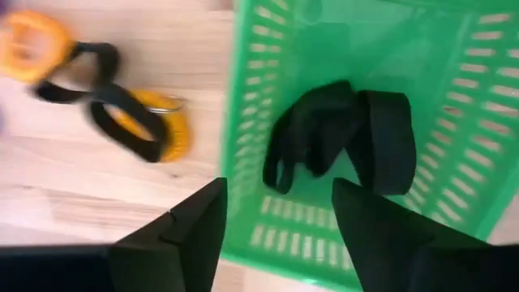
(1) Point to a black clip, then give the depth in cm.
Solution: column 340, row 139, 13.0 centimeters
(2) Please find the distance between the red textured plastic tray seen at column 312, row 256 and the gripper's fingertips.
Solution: not found
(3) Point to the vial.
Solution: vial not visible
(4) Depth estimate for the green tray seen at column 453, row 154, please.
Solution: 12.9 centimeters
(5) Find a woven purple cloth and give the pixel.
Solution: woven purple cloth not found
